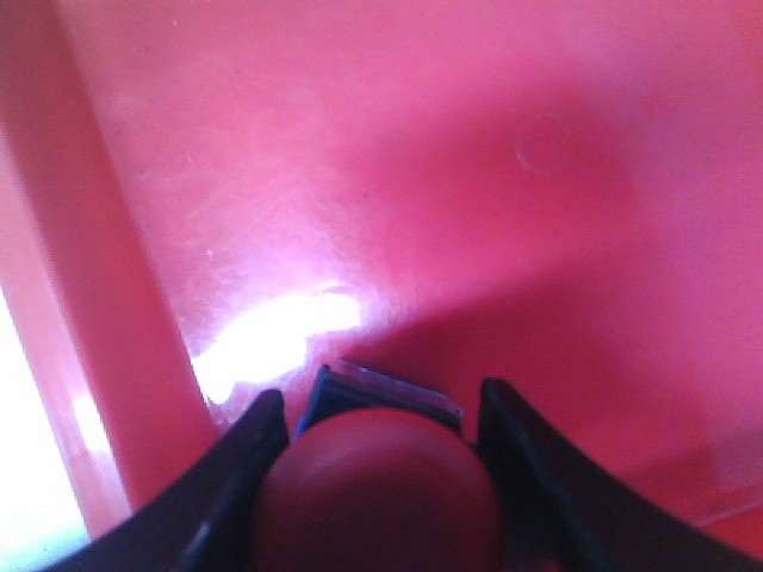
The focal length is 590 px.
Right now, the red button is 3.4 centimetres from the gripper tips.
